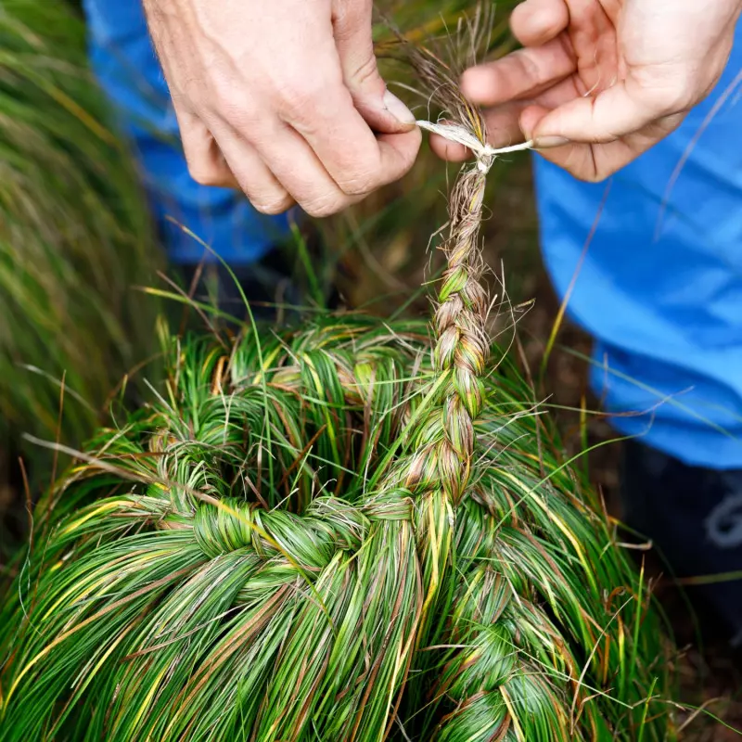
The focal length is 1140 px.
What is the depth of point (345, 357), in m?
0.546
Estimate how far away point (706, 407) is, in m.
0.660
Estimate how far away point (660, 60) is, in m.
0.488
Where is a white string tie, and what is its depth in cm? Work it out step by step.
Location: (472, 143)
Endpoints: (416, 122), (530, 148)
Size in the image = √((530 − 416)² + (148 − 122)²) = 117 px
Actual size ≈ 5.2 cm
Distance from the camera = focal length × actual size / size in the image = 1140 × 5.2 / 117 = 50.7 cm
